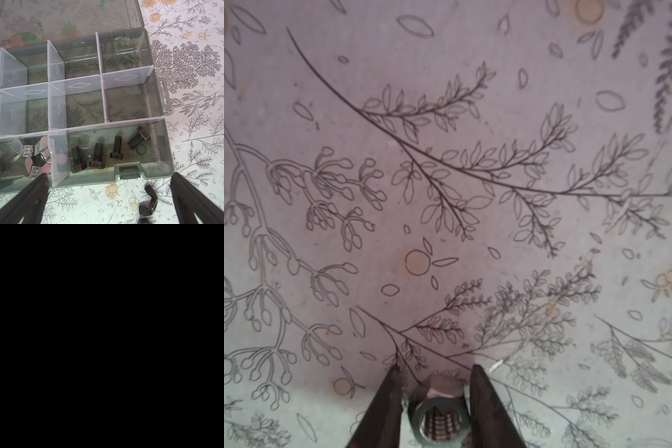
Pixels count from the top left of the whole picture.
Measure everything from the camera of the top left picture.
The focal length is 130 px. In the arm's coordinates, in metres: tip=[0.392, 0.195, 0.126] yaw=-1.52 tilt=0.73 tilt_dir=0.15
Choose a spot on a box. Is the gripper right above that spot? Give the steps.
Box: pixel (159, 109)
Spot straight below the gripper: (114, 161)
Error right in the image ≈ 0.063 m
Error up in the image ≈ 0.068 m
Image right, in the arm's axes = (cos(yaw), sin(yaw)) = (cos(-1.52), sin(-1.52)) = (0.051, -0.999)
Image up, in the arm's axes = (-sin(yaw), cos(yaw)) = (0.999, 0.051)
Move = error right · image right + error up · image up = 0.063 · (0.051, -0.999) + 0.068 · (0.999, 0.051) = (0.071, -0.059) m
Target = tip + move = (0.392, 0.195) + (0.071, -0.059) = (0.463, 0.136) m
Distance to move = √(0.071² + (-0.059)²) = 0.092 m
Lined up (within 0.02 m)? 0.092 ≥ 0.02, so no
